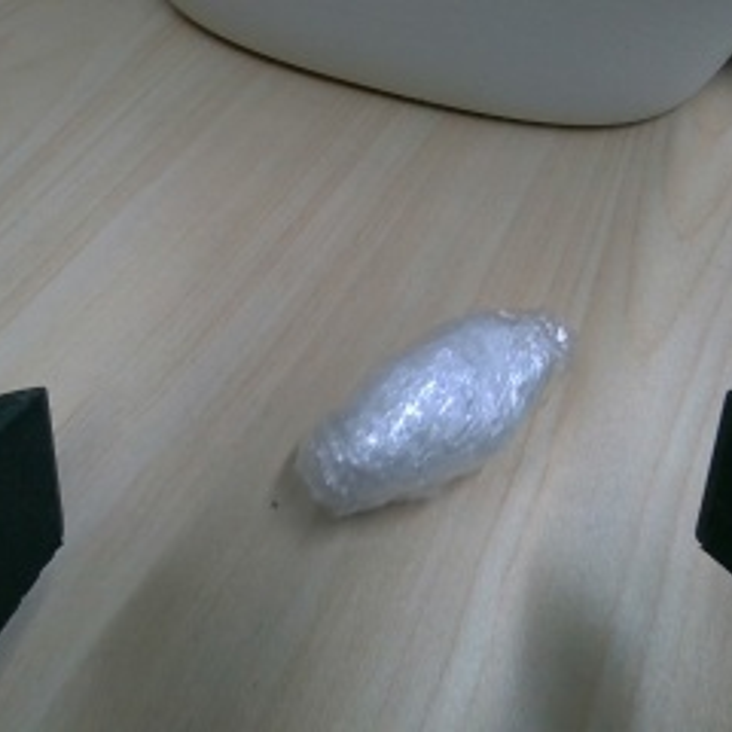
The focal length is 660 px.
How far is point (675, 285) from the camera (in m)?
0.152
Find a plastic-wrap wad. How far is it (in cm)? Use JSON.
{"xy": [440, 410], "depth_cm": 11.2}
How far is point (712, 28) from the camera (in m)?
0.158
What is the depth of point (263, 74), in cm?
18.5
